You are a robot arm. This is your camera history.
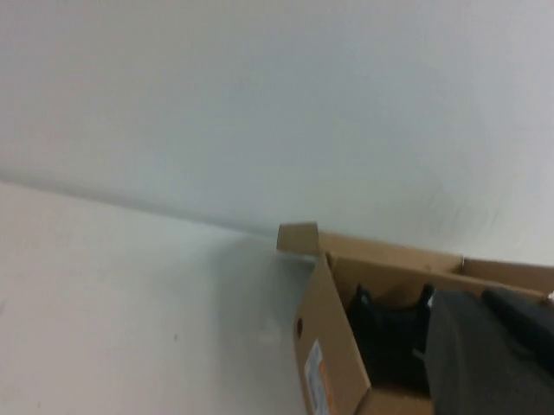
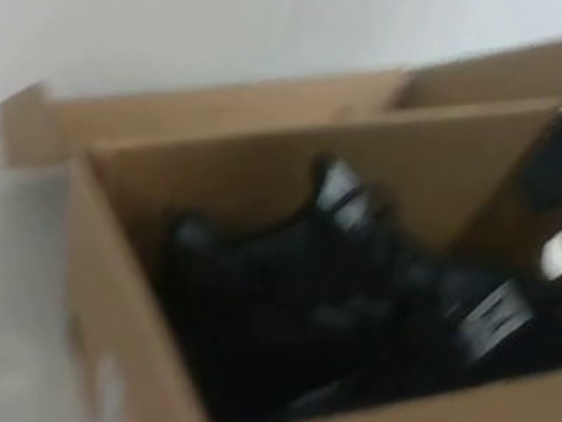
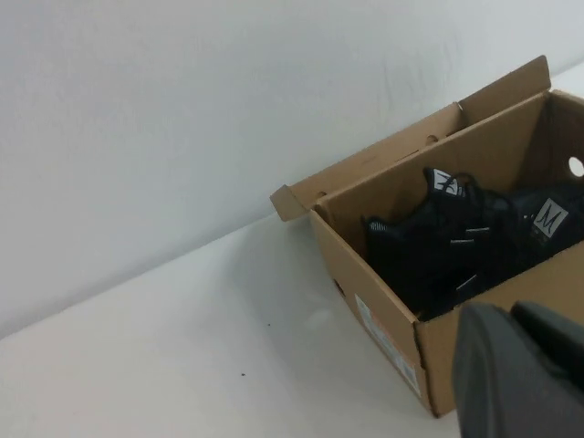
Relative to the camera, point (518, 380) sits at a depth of 8.0cm.
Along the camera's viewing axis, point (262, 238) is 80.3cm out.
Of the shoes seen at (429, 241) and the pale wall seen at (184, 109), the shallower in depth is the shoes.
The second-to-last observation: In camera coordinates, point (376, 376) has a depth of 58.6cm.
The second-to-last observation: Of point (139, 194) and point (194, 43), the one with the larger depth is point (194, 43).
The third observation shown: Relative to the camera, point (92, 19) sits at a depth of 63.9cm.
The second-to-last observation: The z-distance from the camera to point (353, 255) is 58.2cm.
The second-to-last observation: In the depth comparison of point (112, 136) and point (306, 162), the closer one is point (306, 162).
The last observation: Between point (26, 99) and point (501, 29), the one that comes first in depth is point (26, 99).
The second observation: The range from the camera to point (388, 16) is 88.1cm.
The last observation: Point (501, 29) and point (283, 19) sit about 35.8cm from each other.
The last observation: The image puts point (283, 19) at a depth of 71.9cm.
